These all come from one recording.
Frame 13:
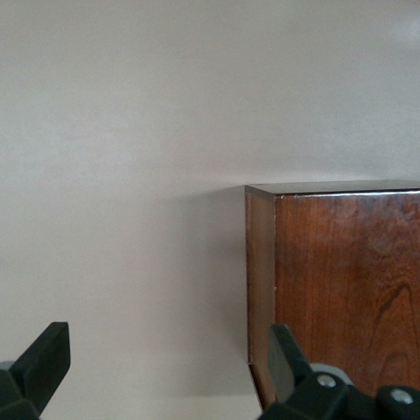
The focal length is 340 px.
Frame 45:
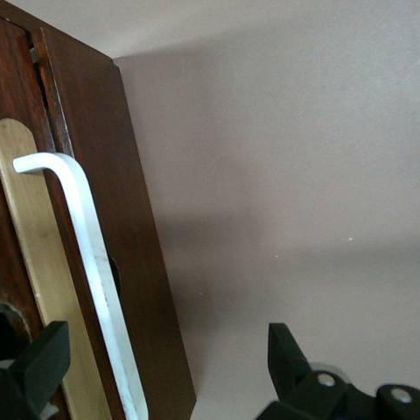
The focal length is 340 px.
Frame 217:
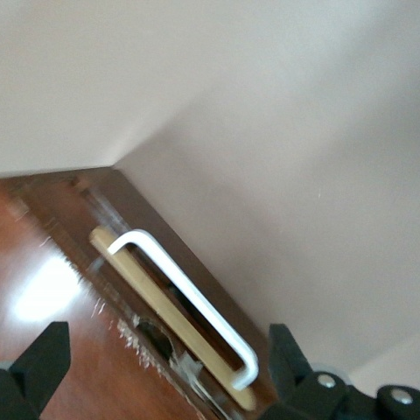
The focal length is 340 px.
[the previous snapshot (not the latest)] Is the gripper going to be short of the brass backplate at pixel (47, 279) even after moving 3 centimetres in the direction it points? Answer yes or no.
No
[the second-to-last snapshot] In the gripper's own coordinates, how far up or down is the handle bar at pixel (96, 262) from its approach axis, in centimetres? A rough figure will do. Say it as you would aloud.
Four centimetres up
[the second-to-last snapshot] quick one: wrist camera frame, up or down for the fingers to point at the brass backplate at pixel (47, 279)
Up
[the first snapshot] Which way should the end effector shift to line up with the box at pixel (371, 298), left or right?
Right
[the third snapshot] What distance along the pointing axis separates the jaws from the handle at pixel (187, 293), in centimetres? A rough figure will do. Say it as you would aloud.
Twelve centimetres
